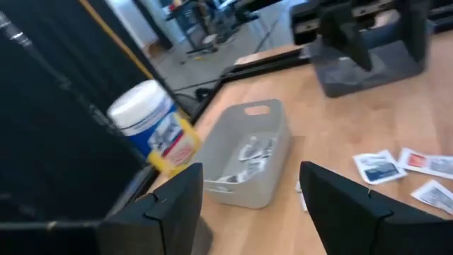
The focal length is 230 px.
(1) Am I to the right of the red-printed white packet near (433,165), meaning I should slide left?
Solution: No.
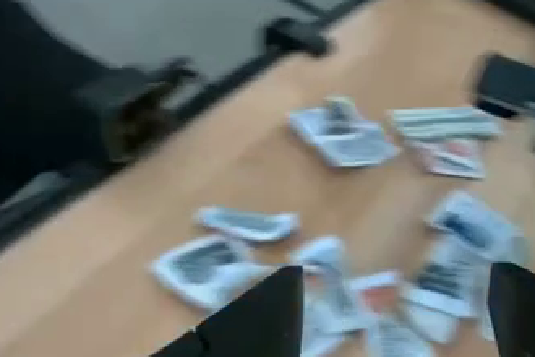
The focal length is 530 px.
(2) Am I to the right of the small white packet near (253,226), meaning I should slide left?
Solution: Yes.
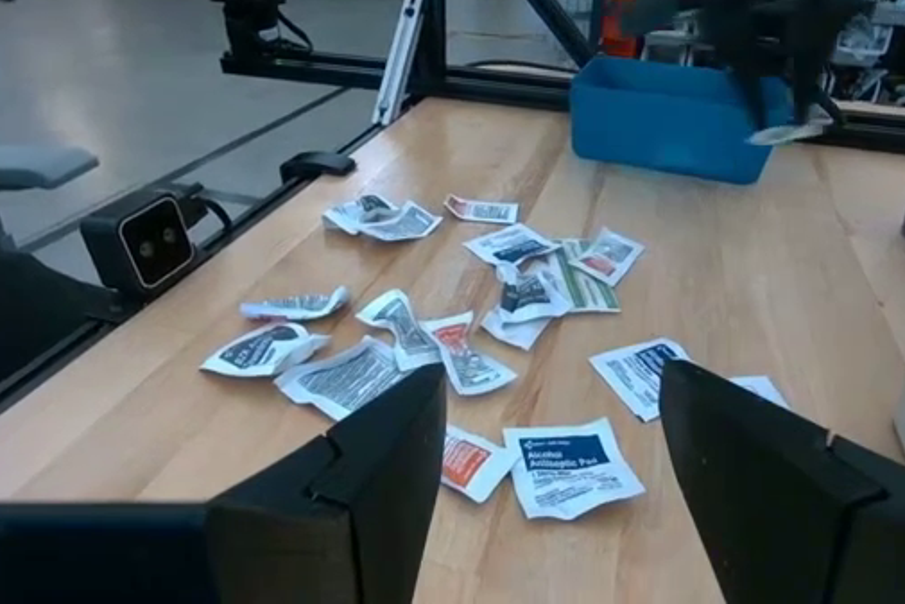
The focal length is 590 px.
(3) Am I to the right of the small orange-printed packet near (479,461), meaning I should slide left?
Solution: Yes.
